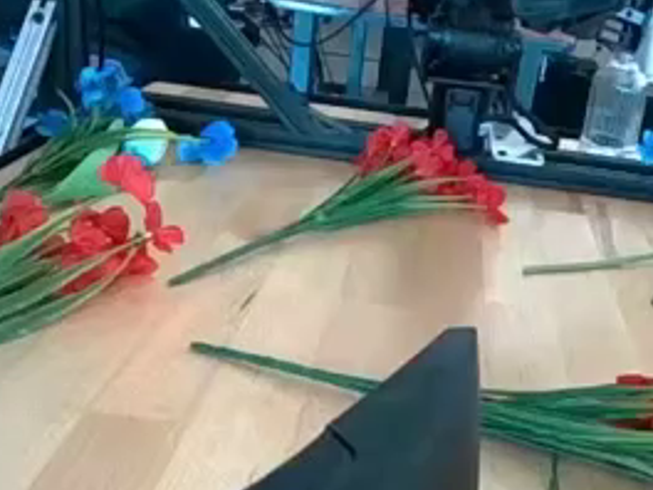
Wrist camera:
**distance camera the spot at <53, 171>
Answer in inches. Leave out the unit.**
26.6

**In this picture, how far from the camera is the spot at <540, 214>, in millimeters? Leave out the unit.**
695

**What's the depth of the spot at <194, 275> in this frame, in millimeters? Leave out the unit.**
537

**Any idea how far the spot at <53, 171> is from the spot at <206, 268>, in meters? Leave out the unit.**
0.197

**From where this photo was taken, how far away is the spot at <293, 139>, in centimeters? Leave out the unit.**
80.7

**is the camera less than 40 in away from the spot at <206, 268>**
Yes

